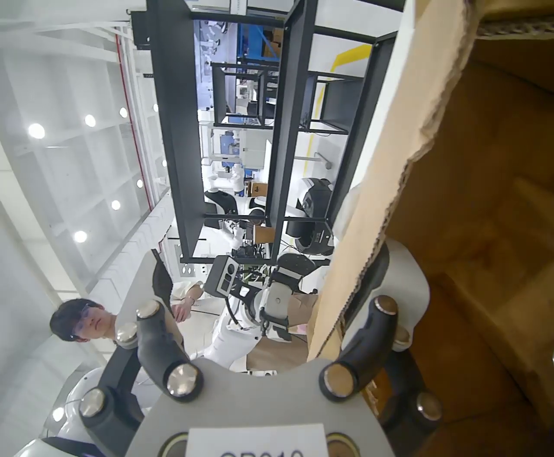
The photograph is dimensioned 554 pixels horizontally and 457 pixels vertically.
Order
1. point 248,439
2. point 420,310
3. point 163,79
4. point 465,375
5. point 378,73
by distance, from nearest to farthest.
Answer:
point 248,439 < point 420,310 < point 465,375 < point 163,79 < point 378,73

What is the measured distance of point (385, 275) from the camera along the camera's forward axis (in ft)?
0.257

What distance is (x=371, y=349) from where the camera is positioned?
0.199 feet

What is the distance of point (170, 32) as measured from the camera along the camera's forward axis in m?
0.476

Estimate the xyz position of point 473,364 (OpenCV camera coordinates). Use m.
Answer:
(0.200, 0.137, 0.184)

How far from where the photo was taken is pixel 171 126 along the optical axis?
1.713 feet

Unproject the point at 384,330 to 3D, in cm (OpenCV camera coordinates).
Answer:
(3.6, 3.4, 6.4)

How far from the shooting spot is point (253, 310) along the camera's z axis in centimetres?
38.4

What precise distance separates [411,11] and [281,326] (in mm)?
561

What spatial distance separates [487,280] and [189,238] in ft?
2.321

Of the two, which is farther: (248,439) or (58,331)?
(58,331)

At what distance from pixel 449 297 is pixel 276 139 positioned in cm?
72.4

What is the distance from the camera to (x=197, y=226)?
80.3 cm

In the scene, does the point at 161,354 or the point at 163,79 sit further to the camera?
the point at 163,79

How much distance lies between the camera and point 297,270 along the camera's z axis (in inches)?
12.88

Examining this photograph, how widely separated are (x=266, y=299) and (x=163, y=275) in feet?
0.826

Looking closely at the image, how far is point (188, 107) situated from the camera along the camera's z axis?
0.640m

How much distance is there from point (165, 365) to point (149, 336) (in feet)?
0.041

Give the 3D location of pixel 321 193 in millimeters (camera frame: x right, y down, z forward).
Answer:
(353, -199, 1418)

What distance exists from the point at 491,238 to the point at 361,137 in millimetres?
737

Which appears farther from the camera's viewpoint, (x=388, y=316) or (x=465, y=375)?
(x=465, y=375)

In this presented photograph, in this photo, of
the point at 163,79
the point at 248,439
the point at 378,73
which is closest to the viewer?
the point at 248,439

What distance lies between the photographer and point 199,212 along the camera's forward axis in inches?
31.89
